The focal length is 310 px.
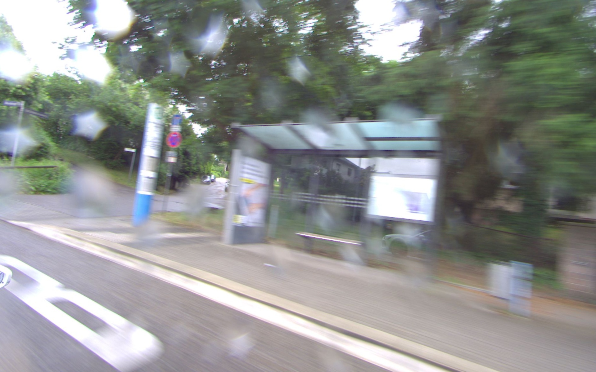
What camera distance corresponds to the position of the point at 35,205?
1022 cm

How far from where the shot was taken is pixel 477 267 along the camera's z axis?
8394 mm

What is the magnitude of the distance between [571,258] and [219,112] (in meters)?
9.59

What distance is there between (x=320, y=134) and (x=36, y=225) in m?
6.65

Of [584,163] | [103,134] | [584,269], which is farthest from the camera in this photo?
[103,134]

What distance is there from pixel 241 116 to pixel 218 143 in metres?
1.84

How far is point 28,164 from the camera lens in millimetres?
13117

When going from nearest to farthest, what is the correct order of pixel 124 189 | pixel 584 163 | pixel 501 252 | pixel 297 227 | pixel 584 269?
1. pixel 584 163
2. pixel 584 269
3. pixel 501 252
4. pixel 297 227
5. pixel 124 189

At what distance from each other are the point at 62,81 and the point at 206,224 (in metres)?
18.6

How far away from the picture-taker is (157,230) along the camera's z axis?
829cm

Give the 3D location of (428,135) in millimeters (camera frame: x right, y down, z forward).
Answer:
(2540, -1106, 6028)

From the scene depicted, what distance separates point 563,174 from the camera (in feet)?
16.5

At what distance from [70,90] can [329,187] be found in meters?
19.0

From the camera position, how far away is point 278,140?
26.8 feet

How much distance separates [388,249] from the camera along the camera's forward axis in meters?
9.55

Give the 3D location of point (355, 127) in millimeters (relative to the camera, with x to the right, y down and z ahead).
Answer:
(1131, -1285, 6153)

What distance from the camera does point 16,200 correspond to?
34.2ft

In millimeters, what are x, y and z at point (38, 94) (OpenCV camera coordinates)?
(-13336, -4921, 15625)

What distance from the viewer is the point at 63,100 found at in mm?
21497

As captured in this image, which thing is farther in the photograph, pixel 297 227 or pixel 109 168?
pixel 109 168

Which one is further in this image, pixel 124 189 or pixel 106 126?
pixel 106 126

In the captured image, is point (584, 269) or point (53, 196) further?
point (53, 196)

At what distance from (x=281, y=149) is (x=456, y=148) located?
5037mm
